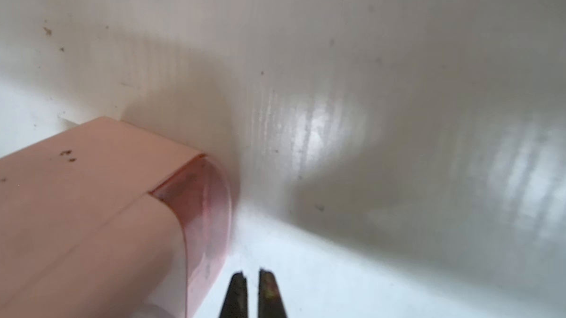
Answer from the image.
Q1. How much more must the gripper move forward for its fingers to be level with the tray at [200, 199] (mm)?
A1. Roughly 19 mm.

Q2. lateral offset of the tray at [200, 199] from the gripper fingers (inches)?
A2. 0.7 in to the left.

